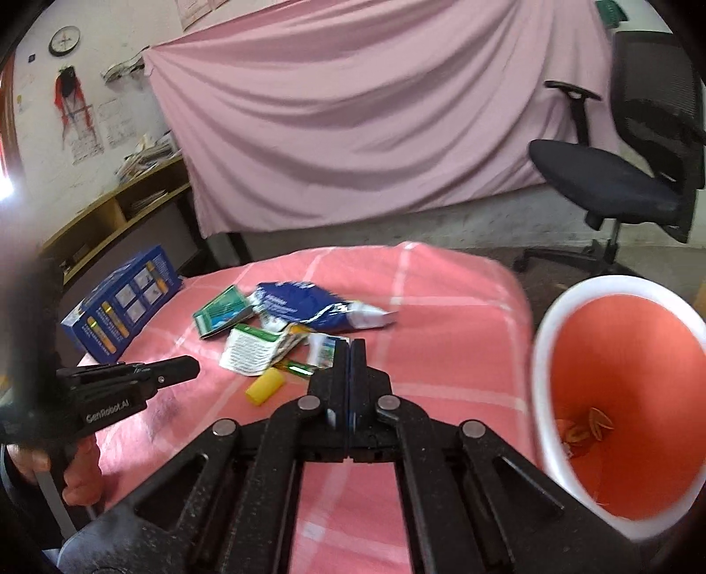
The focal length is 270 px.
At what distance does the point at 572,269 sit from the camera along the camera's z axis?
2.668 feet

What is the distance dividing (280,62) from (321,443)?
1.117m

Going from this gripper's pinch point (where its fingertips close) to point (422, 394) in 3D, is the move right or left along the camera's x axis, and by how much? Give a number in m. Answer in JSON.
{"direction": "right", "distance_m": 0.045}

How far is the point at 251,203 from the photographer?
3.581ft

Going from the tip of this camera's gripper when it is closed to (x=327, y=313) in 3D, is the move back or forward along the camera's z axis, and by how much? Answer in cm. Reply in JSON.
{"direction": "forward", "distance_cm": 8.3}

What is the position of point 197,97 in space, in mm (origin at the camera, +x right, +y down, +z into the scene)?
(-641, -784, 821)

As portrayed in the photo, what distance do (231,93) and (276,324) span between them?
1.047 meters

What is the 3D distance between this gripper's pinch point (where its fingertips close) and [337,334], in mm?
93

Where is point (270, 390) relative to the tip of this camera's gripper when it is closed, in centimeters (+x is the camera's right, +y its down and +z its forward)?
(-5.6, 4.1, 4.8)

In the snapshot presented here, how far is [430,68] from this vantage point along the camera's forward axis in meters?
0.652

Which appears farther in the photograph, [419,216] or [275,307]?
[419,216]

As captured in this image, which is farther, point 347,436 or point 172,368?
point 172,368

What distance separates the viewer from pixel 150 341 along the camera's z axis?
25.9cm

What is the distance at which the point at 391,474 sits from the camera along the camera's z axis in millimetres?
114

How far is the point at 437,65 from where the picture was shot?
0.638 m

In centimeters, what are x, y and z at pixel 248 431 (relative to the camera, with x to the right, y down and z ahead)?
(-3.0, 4.5, 6.9)

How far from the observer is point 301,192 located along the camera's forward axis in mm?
1038

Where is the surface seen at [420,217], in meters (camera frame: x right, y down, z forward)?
(0.299, -0.268, 1.076)

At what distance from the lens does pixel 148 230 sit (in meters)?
1.097

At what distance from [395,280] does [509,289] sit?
12.3cm

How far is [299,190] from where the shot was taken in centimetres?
103.5

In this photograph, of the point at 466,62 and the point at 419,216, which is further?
the point at 419,216

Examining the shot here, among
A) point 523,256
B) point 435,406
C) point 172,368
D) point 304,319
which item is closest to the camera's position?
point 435,406

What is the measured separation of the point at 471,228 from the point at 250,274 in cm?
97.8

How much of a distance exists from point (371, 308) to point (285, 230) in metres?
1.130

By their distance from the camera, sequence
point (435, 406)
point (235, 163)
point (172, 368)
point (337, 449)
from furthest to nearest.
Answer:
point (235, 163), point (172, 368), point (435, 406), point (337, 449)
